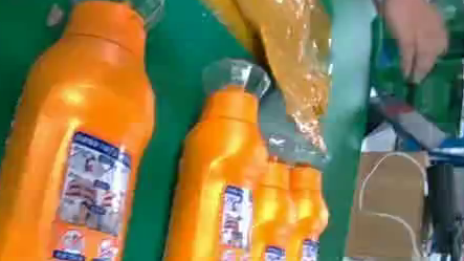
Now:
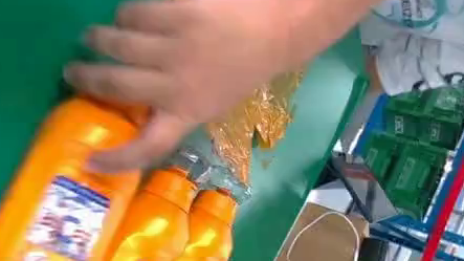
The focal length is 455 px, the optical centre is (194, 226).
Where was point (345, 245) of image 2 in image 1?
[412, 181]
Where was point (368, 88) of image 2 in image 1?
[383, 26]
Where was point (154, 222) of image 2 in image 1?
[267, 208]
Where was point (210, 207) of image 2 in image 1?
[298, 181]
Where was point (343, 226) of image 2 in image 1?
[404, 164]
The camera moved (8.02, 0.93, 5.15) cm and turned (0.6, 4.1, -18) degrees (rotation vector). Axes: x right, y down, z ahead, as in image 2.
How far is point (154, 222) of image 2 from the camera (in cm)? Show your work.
In image 1: (267, 208)
Lens distortion: small
Without the rotation = (267, 208) rotated by (-0.6, -4.1, 18) degrees = (236, 231)
Disparity in x = 236 - 154 = 82 px
Pixels from centre = 236 - 194 = 42 px
Depth = (focal length · move right - pixels from centre · move ahead) / disparity = (455 · 8.02 - 42 · 5.15) / 82 = (3649.1 - 216.3) / 82 = 3432.8 / 82 = 41.9 cm
